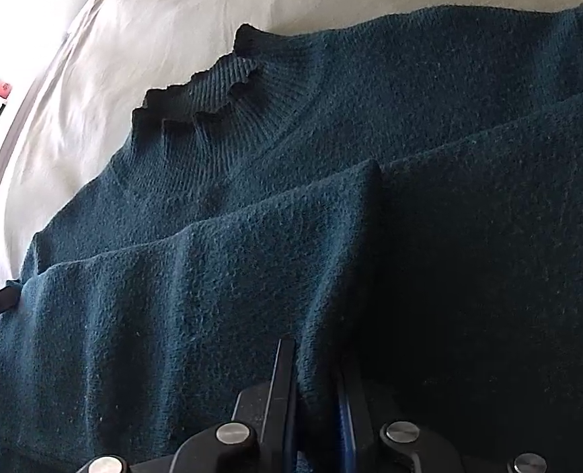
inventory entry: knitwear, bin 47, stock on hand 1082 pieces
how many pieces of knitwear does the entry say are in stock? the entry says there are 1082 pieces in stock.
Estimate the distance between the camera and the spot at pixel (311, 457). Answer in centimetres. 9.7 cm
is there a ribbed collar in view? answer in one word yes
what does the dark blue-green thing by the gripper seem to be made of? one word fabric
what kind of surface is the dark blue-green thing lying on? a pale, off-white cloth-like surface
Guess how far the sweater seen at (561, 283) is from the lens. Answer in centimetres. 9.0 cm
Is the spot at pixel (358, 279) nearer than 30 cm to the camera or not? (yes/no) yes
